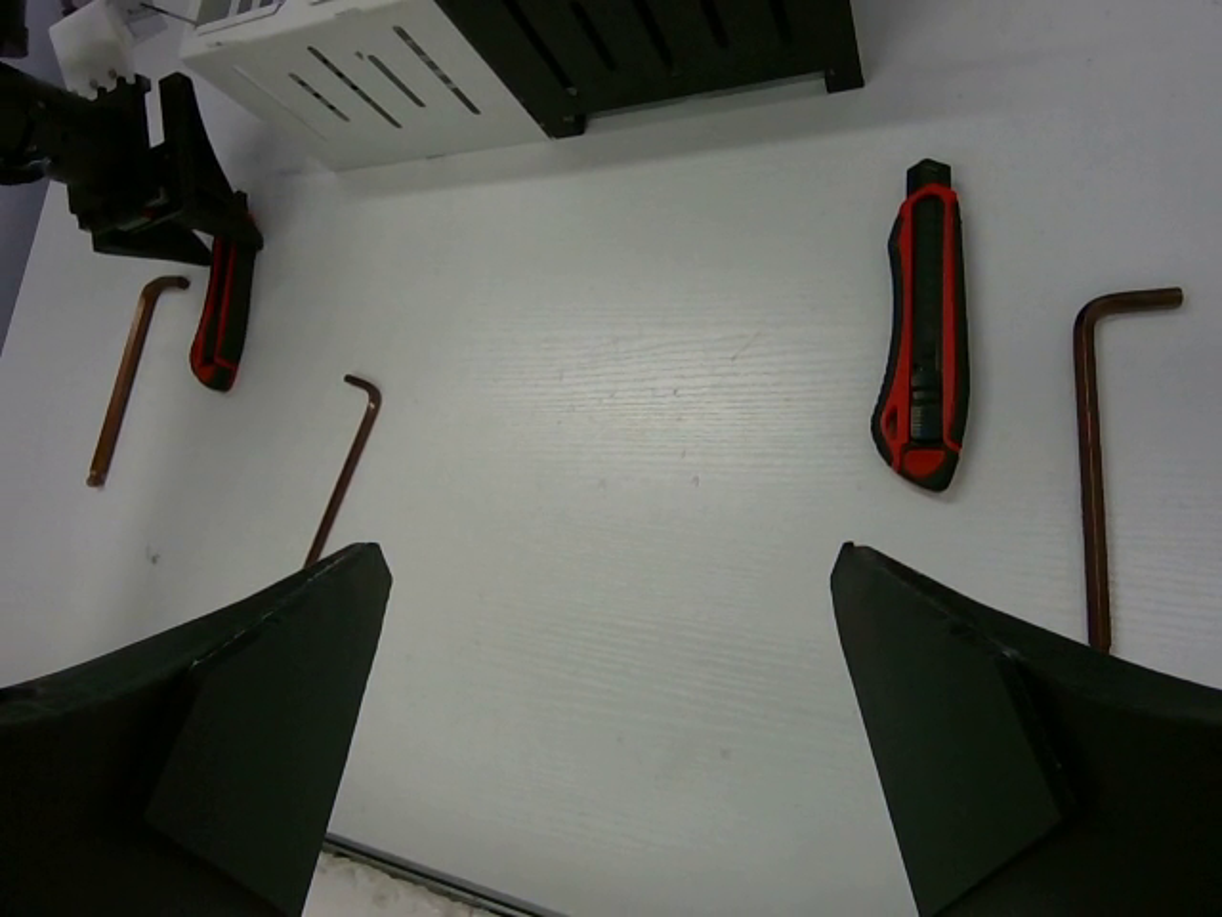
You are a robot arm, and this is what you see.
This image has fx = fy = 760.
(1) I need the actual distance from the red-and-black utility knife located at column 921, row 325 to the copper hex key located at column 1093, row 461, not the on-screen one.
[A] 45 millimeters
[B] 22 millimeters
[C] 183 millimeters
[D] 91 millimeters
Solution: D
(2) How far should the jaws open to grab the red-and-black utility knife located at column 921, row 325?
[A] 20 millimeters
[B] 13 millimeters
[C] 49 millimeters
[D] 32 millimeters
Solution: D
